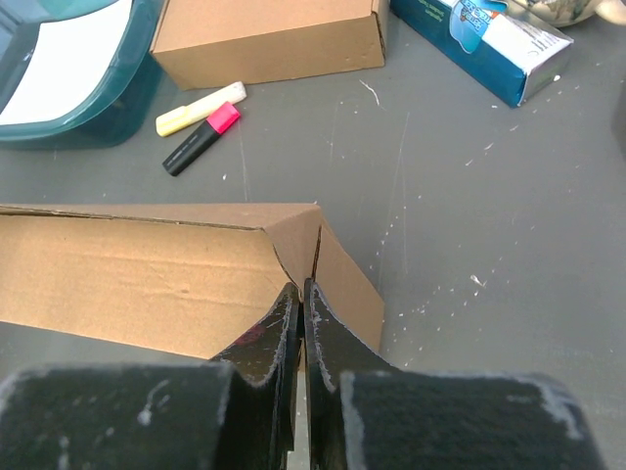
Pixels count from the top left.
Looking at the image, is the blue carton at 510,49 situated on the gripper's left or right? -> right
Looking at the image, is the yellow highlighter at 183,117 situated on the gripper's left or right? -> left
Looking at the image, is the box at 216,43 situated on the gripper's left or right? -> left
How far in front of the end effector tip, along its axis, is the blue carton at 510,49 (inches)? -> approximately 9.7 in
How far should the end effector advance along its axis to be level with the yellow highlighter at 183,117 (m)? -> approximately 0.320 m
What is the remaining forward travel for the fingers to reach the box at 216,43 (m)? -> approximately 0.341 m
